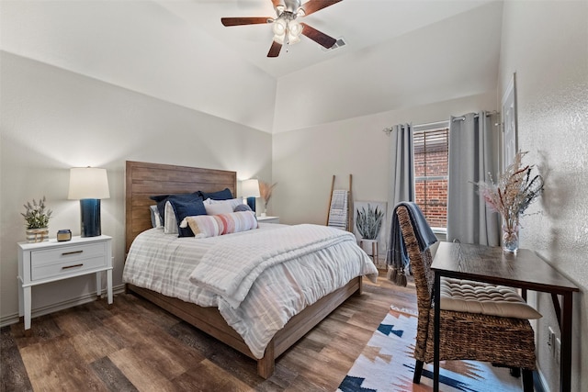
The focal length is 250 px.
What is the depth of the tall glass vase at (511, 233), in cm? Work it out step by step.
Endpoints: (511, 218), (511, 252)
Physical size ~ 22.2 cm
Apparent size = 252 - 218 = 34 px
Depth = focal length * physical size / apparent size = 250 * 22.2 / 34 = 163.2 cm
